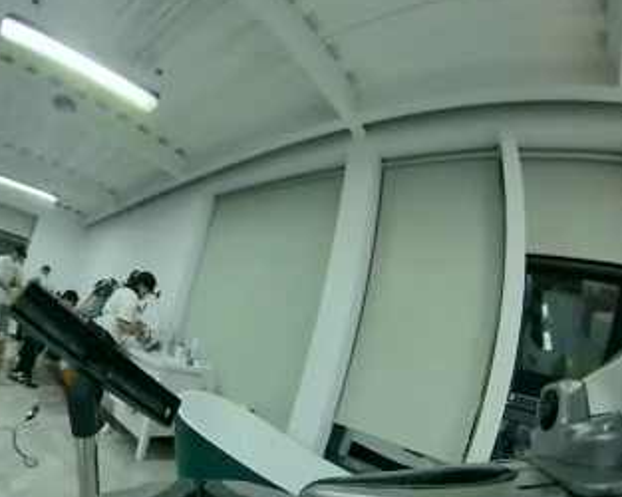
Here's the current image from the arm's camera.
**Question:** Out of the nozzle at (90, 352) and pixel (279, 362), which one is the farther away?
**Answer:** pixel (279, 362)

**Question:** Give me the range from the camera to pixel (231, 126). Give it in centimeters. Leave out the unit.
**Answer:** 273.6

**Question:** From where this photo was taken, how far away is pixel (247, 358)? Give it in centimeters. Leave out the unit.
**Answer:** 225.0

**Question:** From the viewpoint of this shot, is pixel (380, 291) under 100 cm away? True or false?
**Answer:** false

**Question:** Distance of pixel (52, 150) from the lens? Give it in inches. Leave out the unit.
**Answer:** 119.2

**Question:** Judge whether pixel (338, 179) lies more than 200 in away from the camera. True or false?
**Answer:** false

